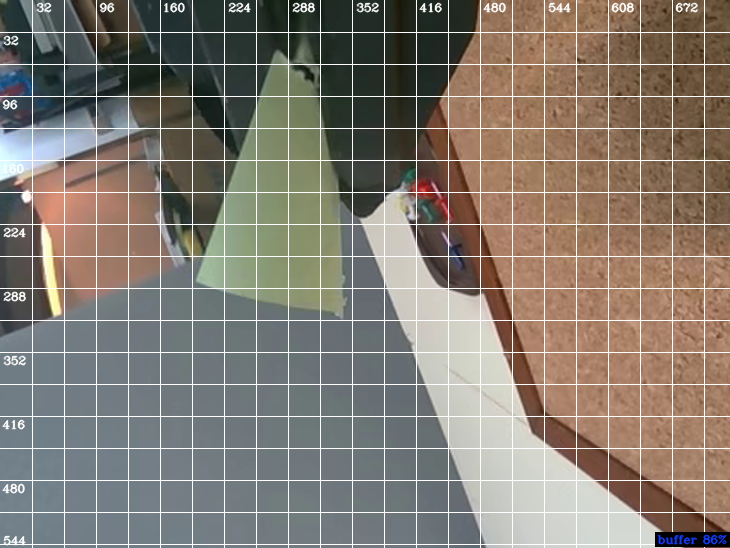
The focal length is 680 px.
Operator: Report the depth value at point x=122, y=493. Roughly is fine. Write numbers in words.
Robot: seventy-one centimetres
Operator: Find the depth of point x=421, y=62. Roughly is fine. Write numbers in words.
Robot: seven centimetres
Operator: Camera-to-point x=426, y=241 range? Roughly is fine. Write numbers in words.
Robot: thirty-six centimetres
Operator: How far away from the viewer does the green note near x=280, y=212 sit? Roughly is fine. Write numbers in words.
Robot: seven centimetres
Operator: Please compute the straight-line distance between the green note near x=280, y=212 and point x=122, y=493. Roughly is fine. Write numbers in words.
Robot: seventy-one centimetres
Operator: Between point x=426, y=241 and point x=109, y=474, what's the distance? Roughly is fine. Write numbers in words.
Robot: fifty-one centimetres
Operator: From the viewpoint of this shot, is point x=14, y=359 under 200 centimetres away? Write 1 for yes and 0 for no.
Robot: 1
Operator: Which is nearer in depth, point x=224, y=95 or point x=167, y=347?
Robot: point x=224, y=95
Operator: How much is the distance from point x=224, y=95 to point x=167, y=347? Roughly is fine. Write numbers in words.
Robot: seventy-one centimetres
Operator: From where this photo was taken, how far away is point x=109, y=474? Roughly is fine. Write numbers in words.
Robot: seventy-one centimetres
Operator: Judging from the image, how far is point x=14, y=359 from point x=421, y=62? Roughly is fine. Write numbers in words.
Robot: seventy-seven centimetres
